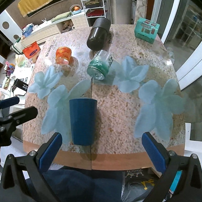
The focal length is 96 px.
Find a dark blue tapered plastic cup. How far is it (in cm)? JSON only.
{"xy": [83, 122], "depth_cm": 21.8}
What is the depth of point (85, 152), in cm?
26.2
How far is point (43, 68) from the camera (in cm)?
35.9
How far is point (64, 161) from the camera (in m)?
0.261
